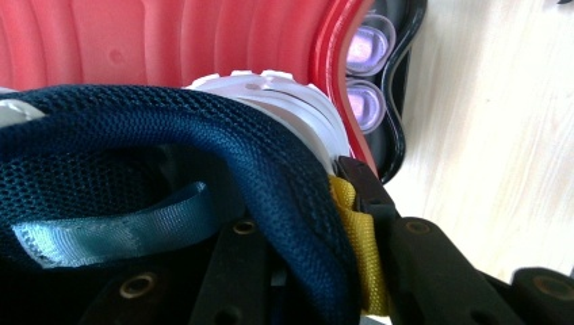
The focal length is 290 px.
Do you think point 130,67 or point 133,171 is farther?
point 130,67

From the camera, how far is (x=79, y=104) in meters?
0.072

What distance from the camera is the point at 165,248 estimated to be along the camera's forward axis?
0.088 meters

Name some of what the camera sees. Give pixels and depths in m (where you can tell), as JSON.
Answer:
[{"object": "red shelf", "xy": [168, 46], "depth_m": 0.162}, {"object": "navy mesh collar", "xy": [257, 156]}]

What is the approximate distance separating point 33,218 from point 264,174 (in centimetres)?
6.4

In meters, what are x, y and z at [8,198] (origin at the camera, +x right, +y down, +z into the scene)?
(-0.072, 0.009, 0.075)

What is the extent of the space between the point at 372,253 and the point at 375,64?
0.981ft

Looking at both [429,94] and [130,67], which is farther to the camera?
[429,94]

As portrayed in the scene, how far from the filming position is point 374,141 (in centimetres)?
36.9

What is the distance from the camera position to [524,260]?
16.31 inches

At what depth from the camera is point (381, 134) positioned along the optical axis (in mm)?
361

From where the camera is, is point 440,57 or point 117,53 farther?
point 440,57

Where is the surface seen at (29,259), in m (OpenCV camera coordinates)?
(-0.071, 0.027, 0.080)

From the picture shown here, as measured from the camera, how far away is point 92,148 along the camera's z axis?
7.6 cm

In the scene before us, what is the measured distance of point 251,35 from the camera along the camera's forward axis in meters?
0.169

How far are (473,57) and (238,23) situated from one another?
36.1 cm

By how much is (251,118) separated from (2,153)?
0.059 m

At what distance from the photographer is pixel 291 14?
16.6cm
